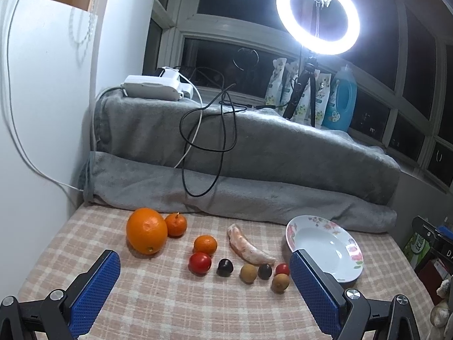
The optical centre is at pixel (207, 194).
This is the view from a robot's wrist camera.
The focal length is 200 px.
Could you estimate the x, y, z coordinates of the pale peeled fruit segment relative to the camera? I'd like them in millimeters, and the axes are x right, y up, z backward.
69, -90, -310
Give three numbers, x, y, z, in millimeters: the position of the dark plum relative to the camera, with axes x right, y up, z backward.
29, -109, -281
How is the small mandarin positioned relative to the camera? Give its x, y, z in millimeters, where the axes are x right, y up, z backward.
-48, -54, -332
